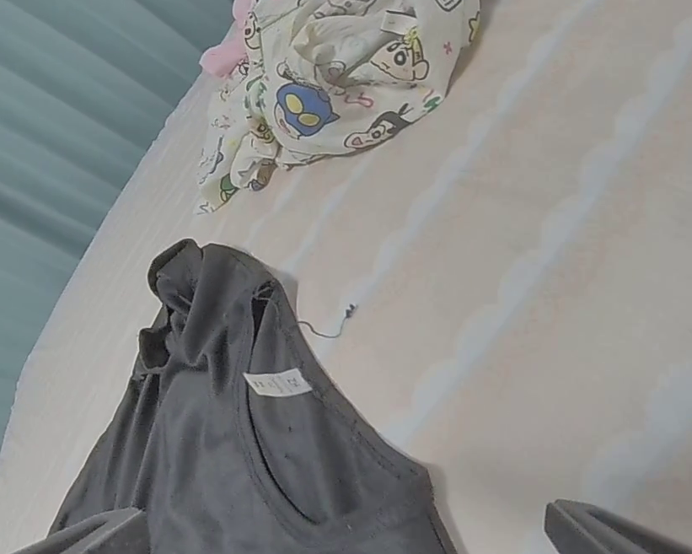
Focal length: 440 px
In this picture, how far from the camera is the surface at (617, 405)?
12.2 centimeters
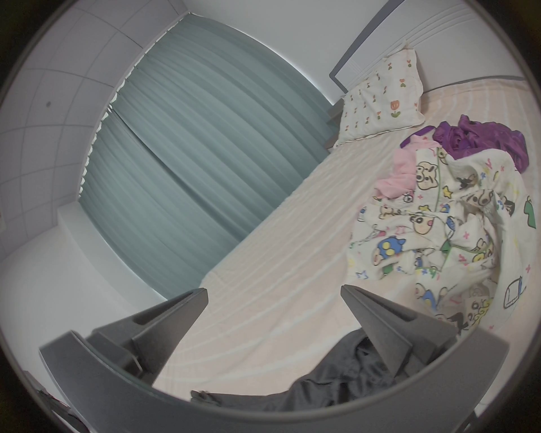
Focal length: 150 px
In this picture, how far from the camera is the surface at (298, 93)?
112.8 centimeters
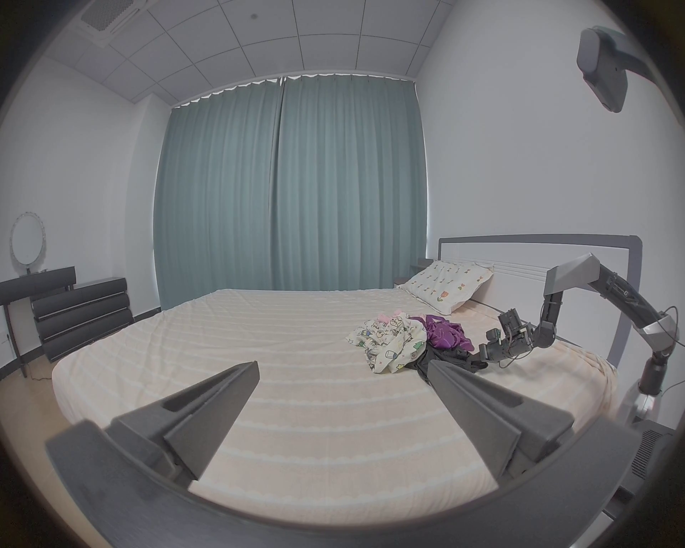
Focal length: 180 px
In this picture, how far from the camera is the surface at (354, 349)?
64.2 centimeters
